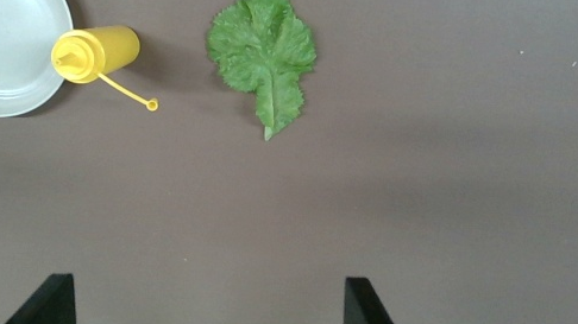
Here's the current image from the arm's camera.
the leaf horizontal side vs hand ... right
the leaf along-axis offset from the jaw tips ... 368 millimetres
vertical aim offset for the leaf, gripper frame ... 101 millimetres up
